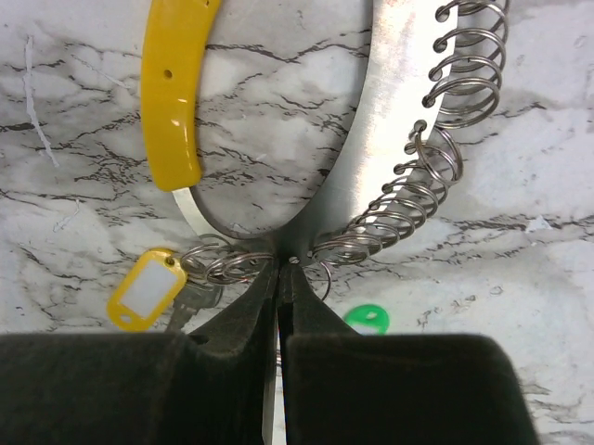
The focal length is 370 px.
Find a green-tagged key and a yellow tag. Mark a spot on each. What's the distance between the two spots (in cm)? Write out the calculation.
Green-tagged key: pixel (368, 319), depth ≈ 17.6 cm
Yellow tag: pixel (158, 277), depth ≈ 15.7 cm
Offset in the image plane ≈ 9.7 cm
Depth offset = 17.6 - 15.7 = 1.9 cm
Distance = √(offset in the image plane² + depth offset²) = √(9.7² + 1.9²) = 9.9 cm
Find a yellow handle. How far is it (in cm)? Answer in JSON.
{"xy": [180, 23], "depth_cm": 10.5}
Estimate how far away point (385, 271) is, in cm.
16.2
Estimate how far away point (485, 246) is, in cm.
15.6
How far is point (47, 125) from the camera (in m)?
0.124
